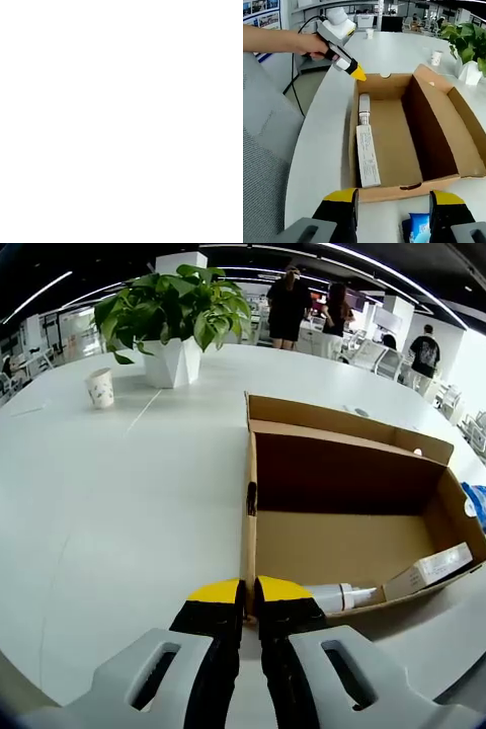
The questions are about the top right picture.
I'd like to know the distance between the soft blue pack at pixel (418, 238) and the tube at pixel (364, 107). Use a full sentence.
In the real scene, the soft blue pack at pixel (418, 238) and the tube at pixel (364, 107) are separated by 30.1cm, point to point.
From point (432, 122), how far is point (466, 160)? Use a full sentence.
In the real scene, point (432, 122) and point (466, 160) are separated by 10.1cm, point to point.
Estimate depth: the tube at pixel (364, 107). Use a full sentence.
The camera's distance to the tube at pixel (364, 107) comes out to 34.3cm.
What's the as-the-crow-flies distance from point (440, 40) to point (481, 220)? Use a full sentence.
A straight line from point (440, 40) to point (481, 220) would be 173.1cm long.
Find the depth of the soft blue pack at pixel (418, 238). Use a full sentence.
From the lens, the soft blue pack at pixel (418, 238) is about 13.4cm away.
